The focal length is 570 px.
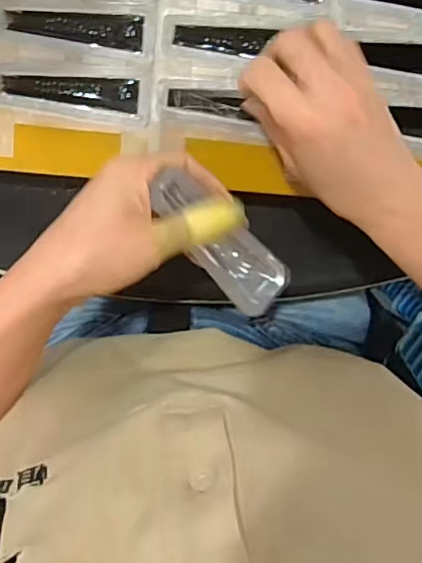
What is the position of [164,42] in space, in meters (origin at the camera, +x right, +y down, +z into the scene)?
(-0.030, -0.157, 0.349)

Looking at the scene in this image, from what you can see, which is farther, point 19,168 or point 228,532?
point 19,168

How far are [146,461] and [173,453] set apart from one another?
0.012m

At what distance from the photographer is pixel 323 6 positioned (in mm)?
343

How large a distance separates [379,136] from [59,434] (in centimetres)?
22.1

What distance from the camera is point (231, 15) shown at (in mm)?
346

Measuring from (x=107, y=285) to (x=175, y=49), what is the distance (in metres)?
0.166

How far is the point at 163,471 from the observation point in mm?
252

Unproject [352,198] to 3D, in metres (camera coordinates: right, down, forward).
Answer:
(0.079, -0.048, 0.319)

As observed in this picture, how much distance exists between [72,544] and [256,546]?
0.065 metres

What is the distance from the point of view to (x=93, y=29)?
13.80 inches

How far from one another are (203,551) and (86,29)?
298mm

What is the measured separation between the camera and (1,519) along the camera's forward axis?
23.2 centimetres

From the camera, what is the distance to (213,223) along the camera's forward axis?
304 millimetres

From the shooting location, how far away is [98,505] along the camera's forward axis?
9.30 inches

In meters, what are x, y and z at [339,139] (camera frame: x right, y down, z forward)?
(0.069, -0.078, 0.299)

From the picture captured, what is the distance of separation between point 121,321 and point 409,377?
17.16 inches

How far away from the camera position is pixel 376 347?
2.662 ft

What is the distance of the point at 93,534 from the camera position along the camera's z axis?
22.7 cm
